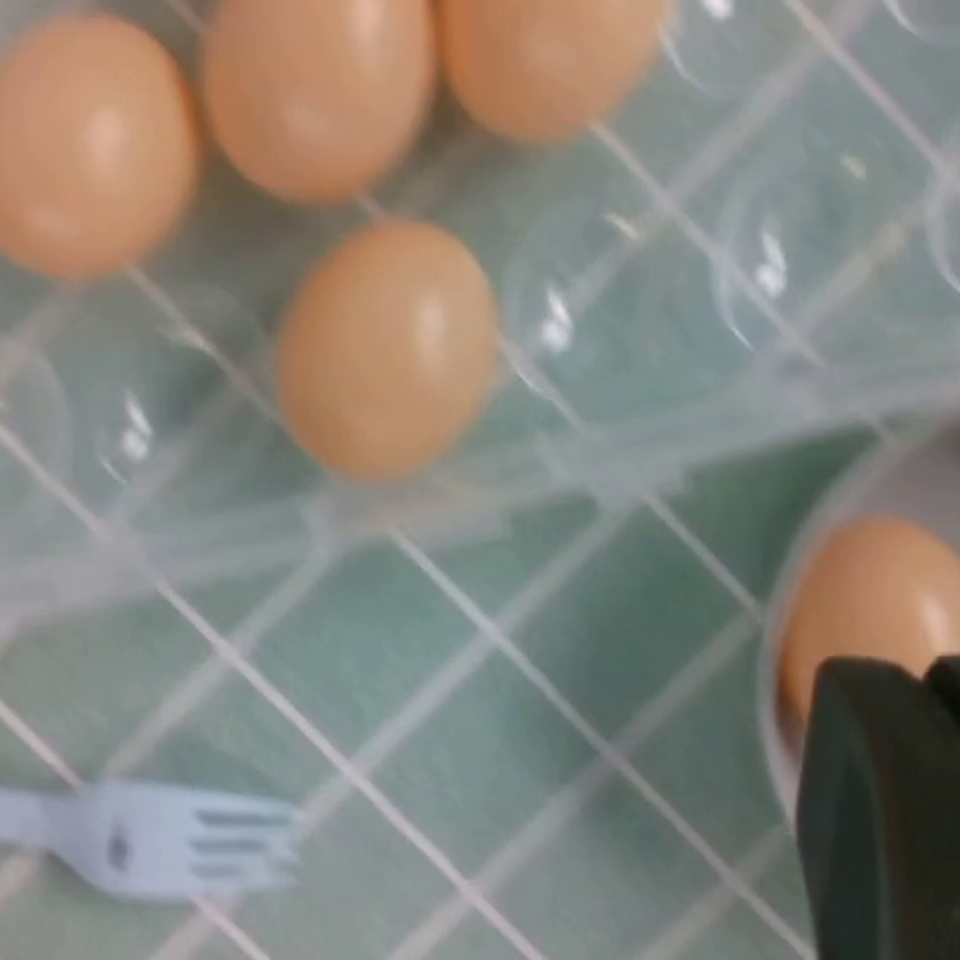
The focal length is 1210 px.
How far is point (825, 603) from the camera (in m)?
0.249
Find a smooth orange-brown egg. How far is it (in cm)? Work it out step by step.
Location: (391, 335)
Endpoints: (300, 442), (476, 265)
Apparent span = √((476 − 300)² + (442 − 265)²) = 250 px
Real span ≈ 4.9 cm
Distance = focal length × real span ÷ apparent span = 1210 × 4.9 ÷ 250 = 23.7 cm
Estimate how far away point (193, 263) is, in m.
0.278
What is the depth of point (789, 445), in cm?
27.4
